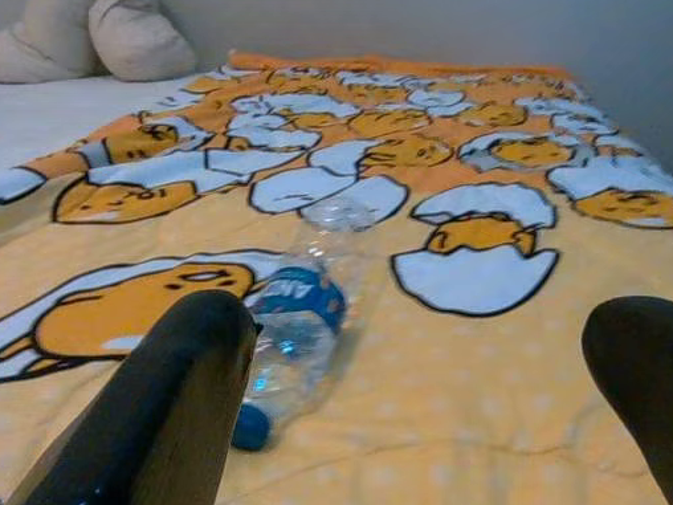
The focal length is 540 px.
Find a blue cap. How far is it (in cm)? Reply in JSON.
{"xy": [251, 432], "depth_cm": 28.3}
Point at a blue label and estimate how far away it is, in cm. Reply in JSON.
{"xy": [296, 288], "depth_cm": 33.3}
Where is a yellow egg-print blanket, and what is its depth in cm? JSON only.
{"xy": [466, 460], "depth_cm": 27.4}
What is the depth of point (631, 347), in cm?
9.0
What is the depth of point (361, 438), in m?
0.288
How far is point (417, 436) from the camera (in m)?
0.287
